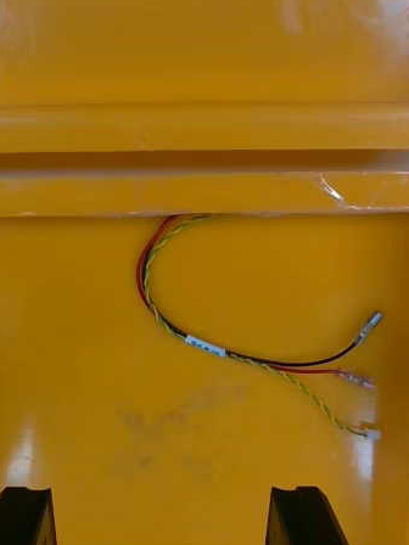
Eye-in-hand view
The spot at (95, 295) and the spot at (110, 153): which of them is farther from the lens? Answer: the spot at (95, 295)
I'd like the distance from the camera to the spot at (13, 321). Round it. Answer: 26 centimetres
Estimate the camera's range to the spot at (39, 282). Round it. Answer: 25 centimetres
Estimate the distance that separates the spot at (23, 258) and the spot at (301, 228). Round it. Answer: 15 centimetres
